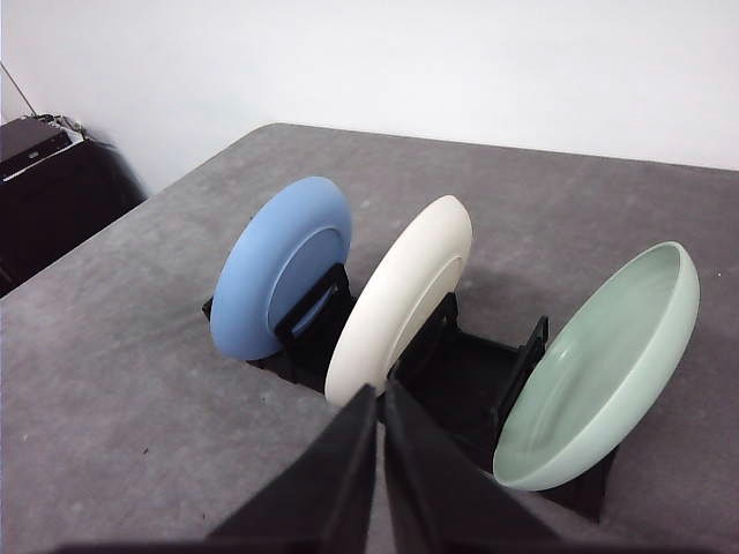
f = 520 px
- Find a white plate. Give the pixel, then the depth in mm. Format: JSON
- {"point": [403, 298], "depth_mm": 361}
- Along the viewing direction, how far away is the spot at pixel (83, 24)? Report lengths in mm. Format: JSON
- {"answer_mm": 1361}
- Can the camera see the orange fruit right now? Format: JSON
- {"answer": false}
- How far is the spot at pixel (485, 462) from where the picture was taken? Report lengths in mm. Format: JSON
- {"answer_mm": 418}
